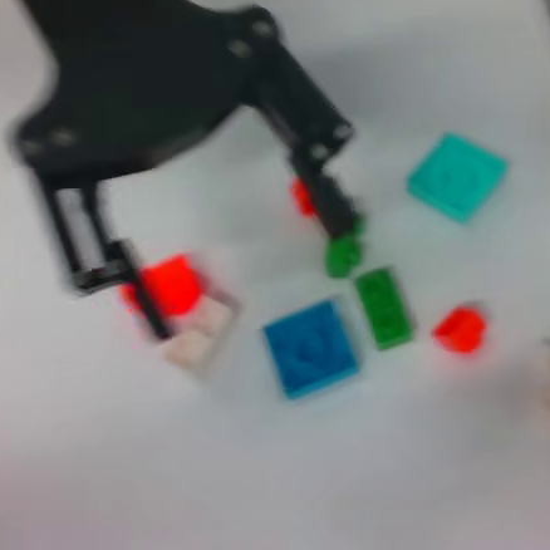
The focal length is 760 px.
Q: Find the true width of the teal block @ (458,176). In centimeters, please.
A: 3.3 centimeters.
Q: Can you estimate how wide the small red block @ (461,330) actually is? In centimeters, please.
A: 1.8 centimeters.
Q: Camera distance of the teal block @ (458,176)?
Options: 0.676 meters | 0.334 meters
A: 0.334 meters
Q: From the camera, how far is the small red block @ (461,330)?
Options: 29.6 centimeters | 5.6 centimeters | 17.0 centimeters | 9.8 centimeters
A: 29.6 centimeters
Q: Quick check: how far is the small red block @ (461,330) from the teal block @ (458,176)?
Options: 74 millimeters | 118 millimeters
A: 74 millimeters
